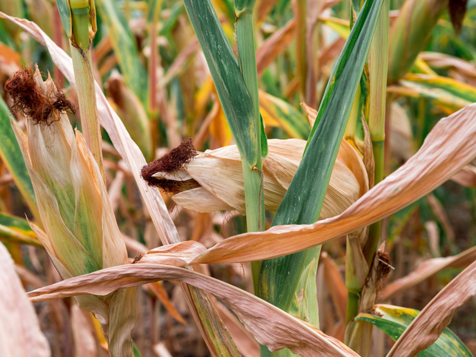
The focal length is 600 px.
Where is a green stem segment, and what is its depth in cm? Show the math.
Location: (88, 103)
Opposite edges: (85, 29), (103, 176)
Apparent size = sqrt((103 - 85)**2 + (176 - 29)**2) = 148 px
Real size ~ 12.6 cm
Distance from the camera = focal length * real size / apparent size = 600 * 12.6 / 148 = 51.1 cm
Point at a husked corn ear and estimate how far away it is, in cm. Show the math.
Location: (228, 185)
Opposite edges: (143, 177), (367, 179)
Apparent size = sqrt((367 - 143)**2 + (179 - 177)**2) = 224 px
Real size ~ 19.8 cm
Distance from the camera = focal length * real size / apparent size = 600 * 19.8 / 224 = 53.0 cm
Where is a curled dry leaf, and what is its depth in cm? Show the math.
Location: (233, 296)
Opposite edges: (32, 291), (356, 355)
Apparent size = sqrt((356 - 32)**2 + (355 - 291)**2) = 330 px
Real size ~ 28.1 cm
Distance from the camera = focal length * real size / apparent size = 600 * 28.1 / 330 = 51.1 cm
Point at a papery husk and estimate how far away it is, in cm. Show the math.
Location: (76, 213)
Opposite edges: (32, 74), (124, 353)
Apparent size = sqrt((124 - 32)**2 + (353 - 74)**2) = 294 px
Real size ~ 25.5 cm
Distance from the camera = focal length * real size / apparent size = 600 * 25.5 / 294 = 52.0 cm
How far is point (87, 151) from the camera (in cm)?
52.8
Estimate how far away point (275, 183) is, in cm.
53.9
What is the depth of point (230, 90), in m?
0.49
